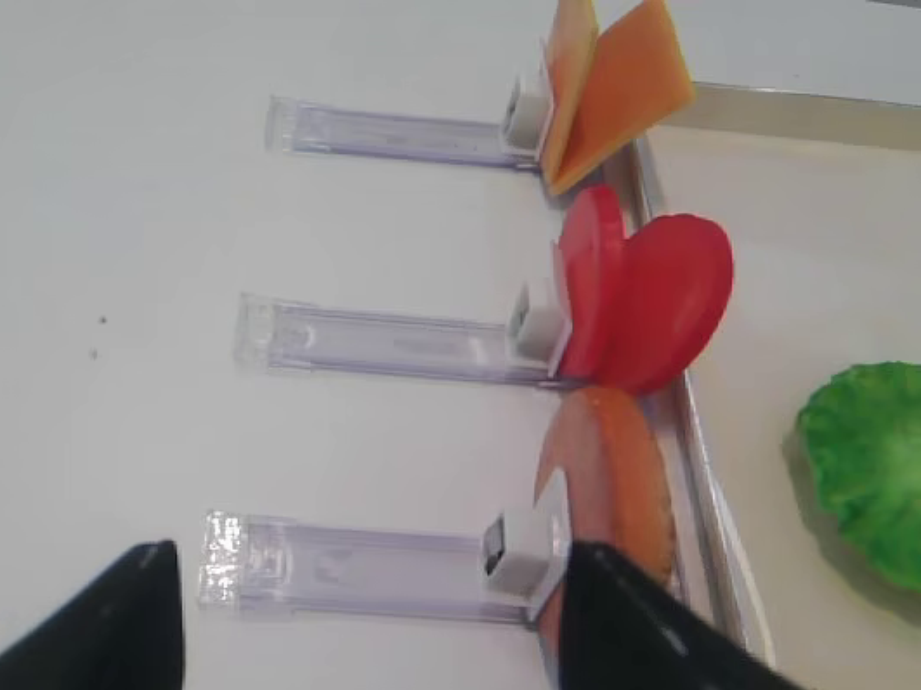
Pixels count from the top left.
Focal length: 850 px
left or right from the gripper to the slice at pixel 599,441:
Right
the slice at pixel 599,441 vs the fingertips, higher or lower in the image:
Higher
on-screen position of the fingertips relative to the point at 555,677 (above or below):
Above
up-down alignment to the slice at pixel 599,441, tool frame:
43 mm down
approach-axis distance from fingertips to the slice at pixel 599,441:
133 mm
